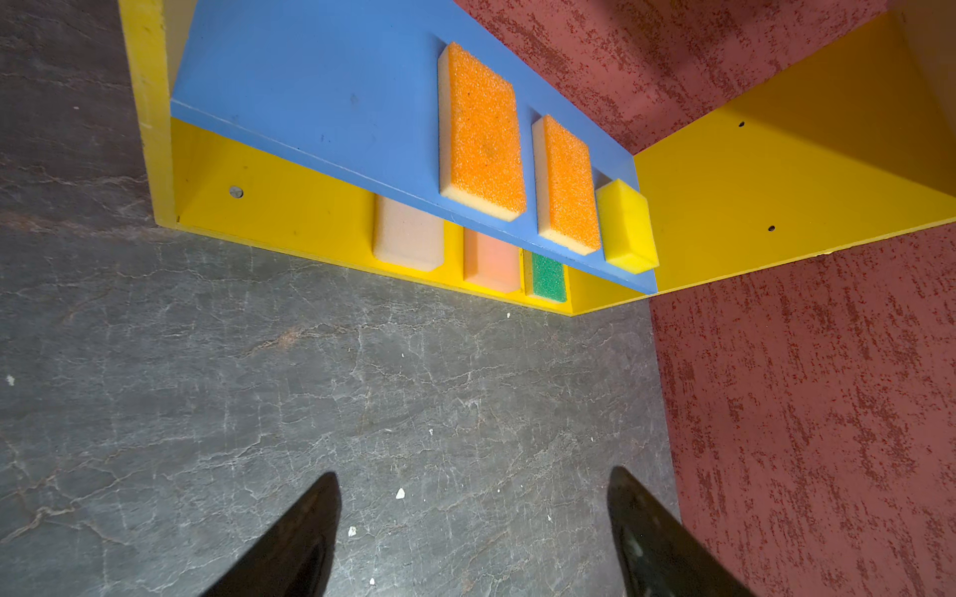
If the yellow sponge at pixel (x=629, y=247) and the orange sponge at pixel (x=483, y=177) were packed into a tray keeping their left-to-right order from the photo, which end would the orange sponge at pixel (x=483, y=177) go in, left or right?
Answer:
left
If you packed items into a bag while scanning the picture left to right, would the orange sponge at pixel (x=483, y=177) go in after the yellow sponge at pixel (x=629, y=247)?
Answer:
no
